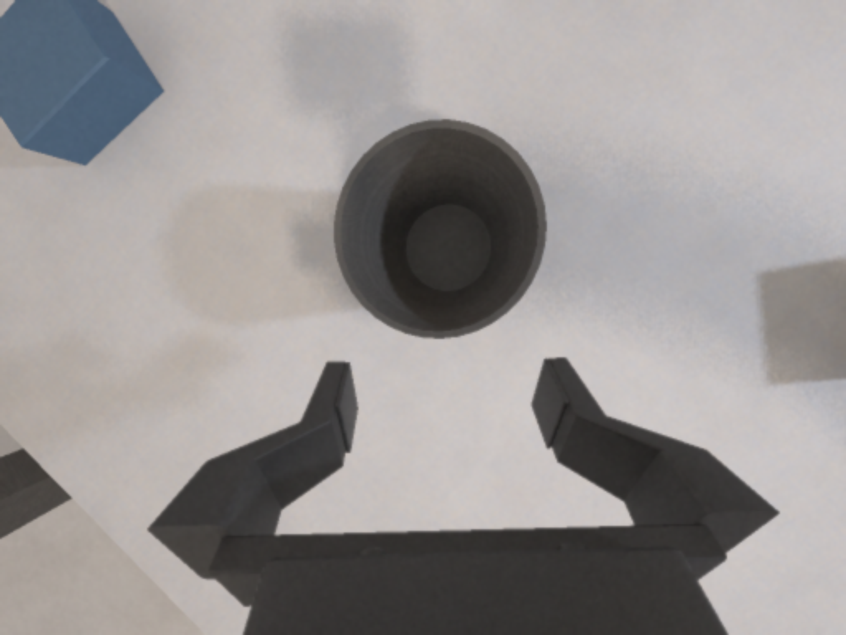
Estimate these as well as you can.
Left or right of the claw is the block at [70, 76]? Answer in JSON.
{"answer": "left"}

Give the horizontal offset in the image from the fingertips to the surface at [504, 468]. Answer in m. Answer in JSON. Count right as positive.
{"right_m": 0.047}

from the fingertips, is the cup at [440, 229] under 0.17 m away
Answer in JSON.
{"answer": true}

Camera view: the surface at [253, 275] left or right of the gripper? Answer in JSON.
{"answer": "left"}

